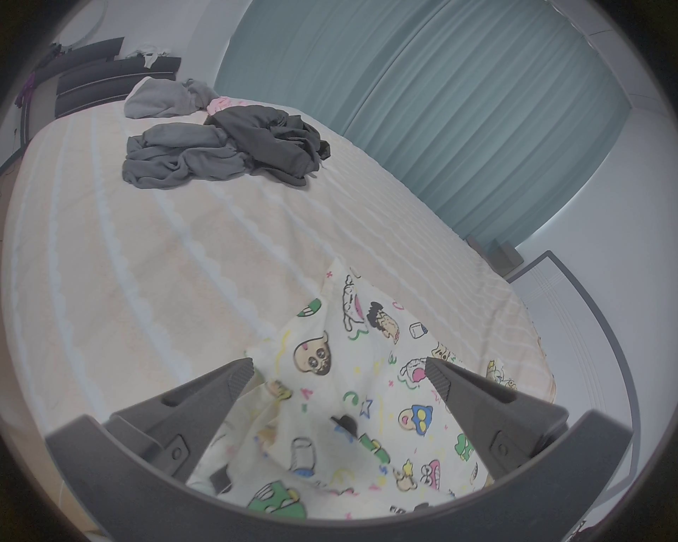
Query: which is deeper the point at <396, 386> or the point at <491, 195>
A) the point at <491, 195>
B) the point at <396, 386>
Result: A)
Query: Depth to the point at <468, 199>, please.
A) 1180 mm
B) 606 mm
Result: A)
Query: Which is nearest the camera out of the point at <180, 241> and the point at <420, 248>?
A) the point at <420, 248>
B) the point at <180, 241>
Result: B)
Query: From where the camera stands, is the point at <344, 142> or the point at <364, 172> closer?
A) the point at <344, 142>
B) the point at <364, 172>
Result: B)
